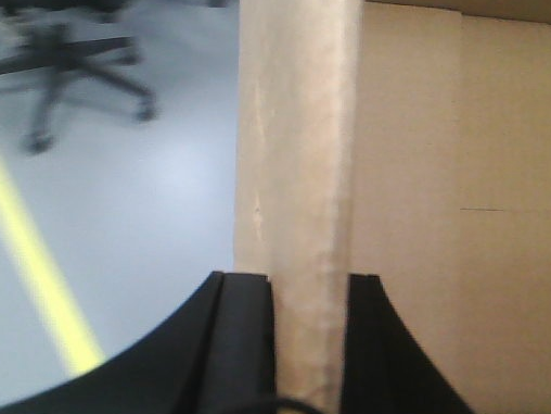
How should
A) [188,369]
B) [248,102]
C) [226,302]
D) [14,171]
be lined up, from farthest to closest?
1. [14,171]
2. [248,102]
3. [226,302]
4. [188,369]

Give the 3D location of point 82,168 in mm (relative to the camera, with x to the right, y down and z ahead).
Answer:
(-615, -122, 1726)

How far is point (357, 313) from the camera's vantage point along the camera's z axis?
97 mm

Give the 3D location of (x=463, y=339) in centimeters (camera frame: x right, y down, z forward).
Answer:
(11.5, 8.1, 33.0)

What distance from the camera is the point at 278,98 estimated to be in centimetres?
12.7

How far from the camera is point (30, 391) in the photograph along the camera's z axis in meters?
1.324

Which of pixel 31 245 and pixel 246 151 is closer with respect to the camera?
pixel 246 151

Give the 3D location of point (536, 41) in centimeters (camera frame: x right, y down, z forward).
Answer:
(17.1, -10.9, 35.0)

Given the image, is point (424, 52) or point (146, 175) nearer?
point (424, 52)

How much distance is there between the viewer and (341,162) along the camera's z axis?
0.086 m

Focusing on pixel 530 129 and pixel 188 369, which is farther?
pixel 530 129

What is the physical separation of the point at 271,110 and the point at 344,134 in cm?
5.3

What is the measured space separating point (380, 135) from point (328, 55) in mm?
251

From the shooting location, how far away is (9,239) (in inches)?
51.66

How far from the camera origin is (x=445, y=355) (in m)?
0.335

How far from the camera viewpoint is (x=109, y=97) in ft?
6.166

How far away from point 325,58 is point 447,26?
28.1 centimetres

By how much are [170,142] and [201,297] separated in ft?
5.407

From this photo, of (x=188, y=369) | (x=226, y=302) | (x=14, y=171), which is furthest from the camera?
(x=14, y=171)

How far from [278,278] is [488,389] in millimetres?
282

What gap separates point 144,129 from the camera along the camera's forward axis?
1.773 meters

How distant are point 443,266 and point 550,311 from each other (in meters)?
0.073

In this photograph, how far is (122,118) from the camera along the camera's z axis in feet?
5.911
